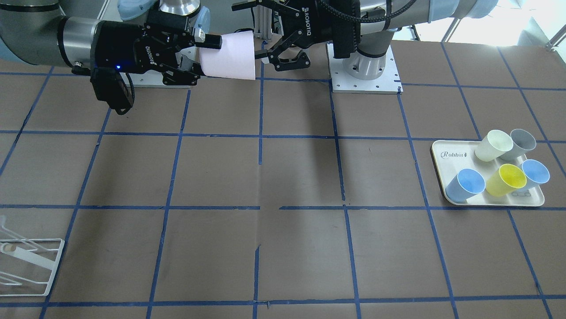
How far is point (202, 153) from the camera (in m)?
0.932
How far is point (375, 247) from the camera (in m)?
0.815
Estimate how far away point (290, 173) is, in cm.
90.8
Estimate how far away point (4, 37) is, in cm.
43.1
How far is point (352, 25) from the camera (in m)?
0.403
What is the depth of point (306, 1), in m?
0.455
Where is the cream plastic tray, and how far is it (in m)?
(451, 157), 0.961 m
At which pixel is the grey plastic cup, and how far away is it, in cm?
(523, 142), 93.7 cm
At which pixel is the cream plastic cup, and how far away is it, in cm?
(496, 142), 93.9 cm
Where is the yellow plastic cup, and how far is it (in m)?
(509, 177), 0.882 m
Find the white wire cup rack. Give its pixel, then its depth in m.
(27, 266), 0.744 m
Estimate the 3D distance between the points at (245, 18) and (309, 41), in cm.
202.7
